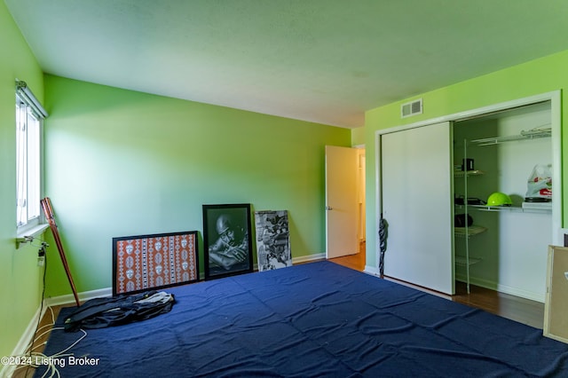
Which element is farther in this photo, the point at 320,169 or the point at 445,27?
the point at 320,169

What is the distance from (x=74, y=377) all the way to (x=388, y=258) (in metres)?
3.58

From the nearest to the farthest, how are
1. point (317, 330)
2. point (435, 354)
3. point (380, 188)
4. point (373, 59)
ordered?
point (435, 354) → point (317, 330) → point (373, 59) → point (380, 188)

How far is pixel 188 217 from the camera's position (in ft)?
11.9

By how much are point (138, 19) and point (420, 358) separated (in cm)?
300

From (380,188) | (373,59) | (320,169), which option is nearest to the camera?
(373,59)

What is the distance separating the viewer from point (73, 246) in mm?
2963

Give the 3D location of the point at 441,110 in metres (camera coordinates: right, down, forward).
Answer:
(1.90, -0.95, 3.21)

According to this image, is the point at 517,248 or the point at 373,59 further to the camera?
the point at 517,248

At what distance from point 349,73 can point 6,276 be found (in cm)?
322

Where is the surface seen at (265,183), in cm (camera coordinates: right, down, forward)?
(-29, -9, 430)

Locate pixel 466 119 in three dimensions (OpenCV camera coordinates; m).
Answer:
(2.12, -0.81, 3.10)

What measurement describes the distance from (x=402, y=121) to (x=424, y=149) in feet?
1.70

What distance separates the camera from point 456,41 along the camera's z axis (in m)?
2.16

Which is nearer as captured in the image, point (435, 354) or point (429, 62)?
point (435, 354)

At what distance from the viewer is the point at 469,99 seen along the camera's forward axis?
2.95 metres

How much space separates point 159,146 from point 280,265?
2.47 meters

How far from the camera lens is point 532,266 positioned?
9.97ft

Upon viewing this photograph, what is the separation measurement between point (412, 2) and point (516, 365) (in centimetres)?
235

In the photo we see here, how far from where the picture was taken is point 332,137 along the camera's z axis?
5.05 meters

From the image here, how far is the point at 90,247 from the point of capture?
3039 millimetres

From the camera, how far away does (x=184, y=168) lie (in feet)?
11.8

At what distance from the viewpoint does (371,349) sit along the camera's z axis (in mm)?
1830
